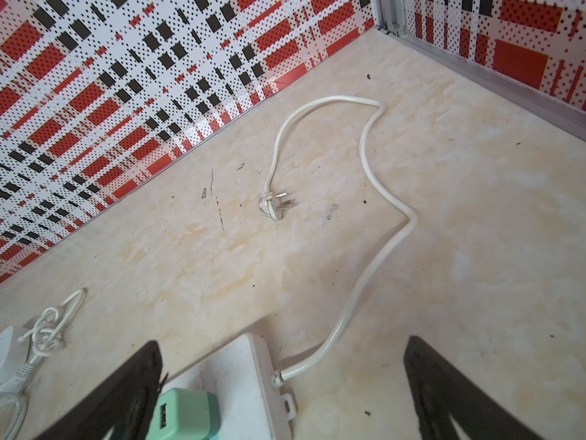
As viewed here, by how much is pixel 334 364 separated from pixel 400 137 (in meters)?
0.237

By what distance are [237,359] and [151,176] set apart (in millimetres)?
528

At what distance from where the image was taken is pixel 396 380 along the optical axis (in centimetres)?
18.2

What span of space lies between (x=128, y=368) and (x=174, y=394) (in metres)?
0.110

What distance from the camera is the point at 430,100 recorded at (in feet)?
0.992

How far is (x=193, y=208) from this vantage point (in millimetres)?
399

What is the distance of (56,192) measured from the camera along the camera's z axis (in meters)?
0.548

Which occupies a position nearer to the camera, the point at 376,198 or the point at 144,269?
the point at 376,198

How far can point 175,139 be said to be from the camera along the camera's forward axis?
1.820 ft

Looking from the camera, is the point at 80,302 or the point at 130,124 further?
the point at 130,124

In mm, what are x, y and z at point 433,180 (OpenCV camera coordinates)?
(136, -36, 249)

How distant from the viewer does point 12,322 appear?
469 mm

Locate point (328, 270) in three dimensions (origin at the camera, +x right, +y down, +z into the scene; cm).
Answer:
(3.5, 4.6, 24.6)

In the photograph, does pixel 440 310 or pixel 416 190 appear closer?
pixel 440 310

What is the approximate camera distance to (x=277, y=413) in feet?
0.602

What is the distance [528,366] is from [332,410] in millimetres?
128

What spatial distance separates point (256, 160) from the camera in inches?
15.47
